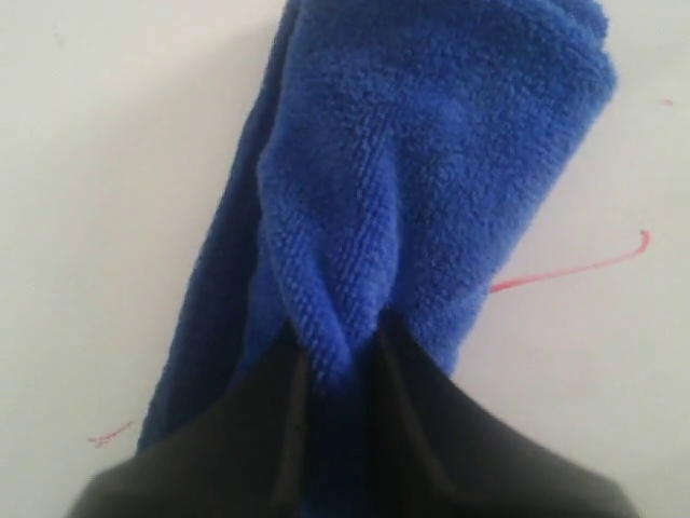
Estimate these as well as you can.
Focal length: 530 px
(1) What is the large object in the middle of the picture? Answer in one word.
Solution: Towel
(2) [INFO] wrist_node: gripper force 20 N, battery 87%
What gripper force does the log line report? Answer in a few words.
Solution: 20 N
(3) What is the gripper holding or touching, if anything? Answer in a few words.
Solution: A folded blue cloth
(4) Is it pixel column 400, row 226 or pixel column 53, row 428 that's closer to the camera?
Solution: pixel column 400, row 226
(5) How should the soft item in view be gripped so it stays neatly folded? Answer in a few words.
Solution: Pinch all the layers together
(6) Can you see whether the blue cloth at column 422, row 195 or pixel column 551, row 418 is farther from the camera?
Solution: pixel column 551, row 418
